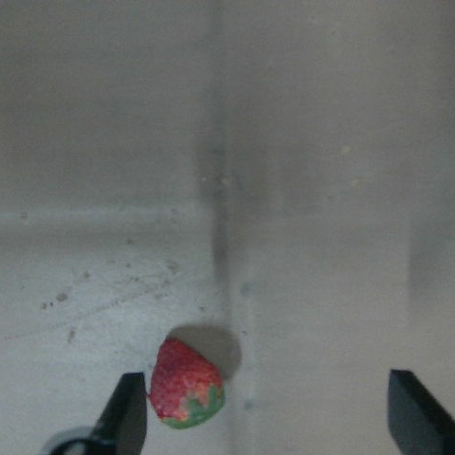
Q1. Camera distance of the strawberry?
A1. 185 mm.

Q2. Does the strawberry appear on the left or right relative to the tool tip?
A2. Left.

